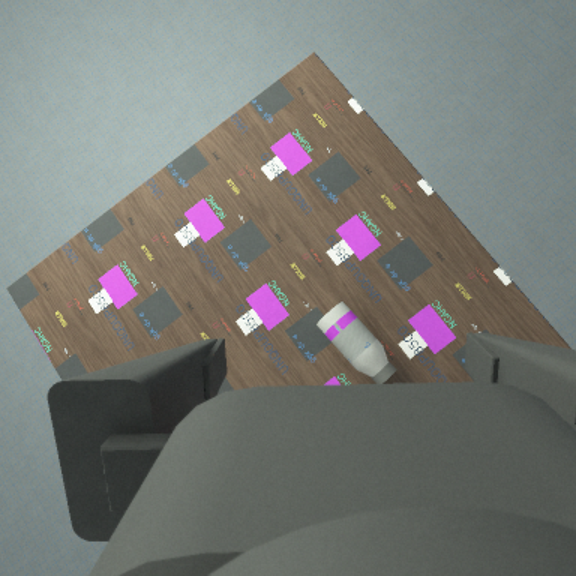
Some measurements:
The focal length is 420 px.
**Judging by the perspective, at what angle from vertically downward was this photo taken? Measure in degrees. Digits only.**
13

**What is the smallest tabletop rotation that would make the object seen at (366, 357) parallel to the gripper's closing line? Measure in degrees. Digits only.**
50

